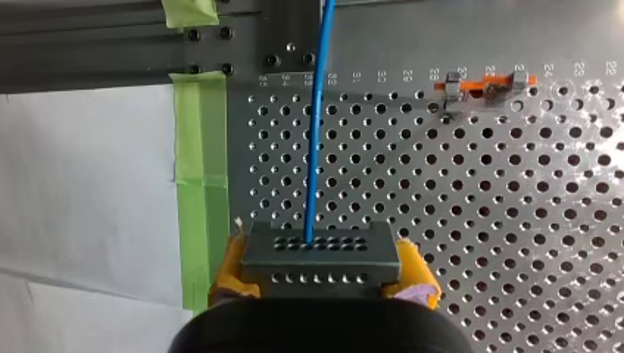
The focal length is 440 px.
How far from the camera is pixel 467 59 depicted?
33.5 cm

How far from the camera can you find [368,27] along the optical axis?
350 mm

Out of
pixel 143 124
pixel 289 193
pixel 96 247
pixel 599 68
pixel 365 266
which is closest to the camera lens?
pixel 365 266

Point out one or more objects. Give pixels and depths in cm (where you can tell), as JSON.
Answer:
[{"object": "connector", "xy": [321, 255]}, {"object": "perforated metal tabletop", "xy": [517, 206], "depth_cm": 33.9}]

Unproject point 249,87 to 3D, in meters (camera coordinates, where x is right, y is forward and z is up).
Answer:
(-0.055, 0.380, 0.087)

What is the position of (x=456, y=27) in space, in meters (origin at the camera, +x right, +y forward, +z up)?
(0.107, 0.334, 0.121)

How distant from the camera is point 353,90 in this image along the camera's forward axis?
35.8 cm

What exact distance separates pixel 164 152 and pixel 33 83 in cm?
16.5

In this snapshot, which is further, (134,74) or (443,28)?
(134,74)

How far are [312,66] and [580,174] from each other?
0.217 meters

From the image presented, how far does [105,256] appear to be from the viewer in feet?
1.454

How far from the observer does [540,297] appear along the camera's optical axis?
34.2cm

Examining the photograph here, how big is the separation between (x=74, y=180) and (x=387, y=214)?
0.309m

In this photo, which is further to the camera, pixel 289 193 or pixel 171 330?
pixel 171 330

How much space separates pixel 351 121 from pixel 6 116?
0.353 metres

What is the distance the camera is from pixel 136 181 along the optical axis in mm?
420

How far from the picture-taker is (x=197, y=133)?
0.397m

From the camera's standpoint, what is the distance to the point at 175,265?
0.419 m
